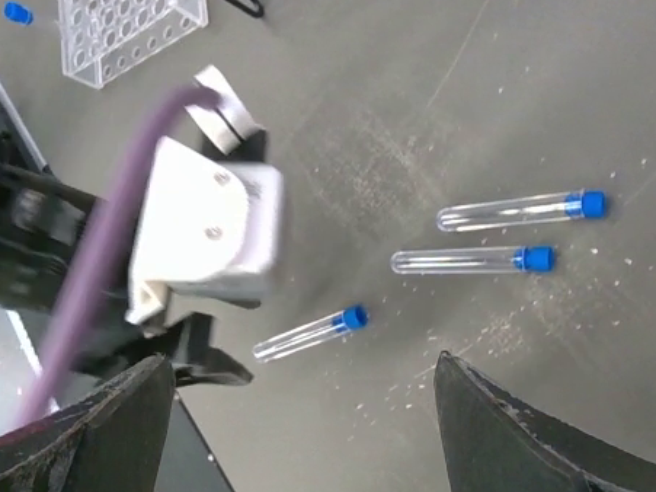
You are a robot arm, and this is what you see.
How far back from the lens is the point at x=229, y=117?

7.4 in

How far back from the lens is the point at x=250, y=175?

7.3 in

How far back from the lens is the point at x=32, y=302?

9.0 in

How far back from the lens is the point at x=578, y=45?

11.9 in

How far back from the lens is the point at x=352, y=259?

13.9 in

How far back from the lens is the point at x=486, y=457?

4.0 in

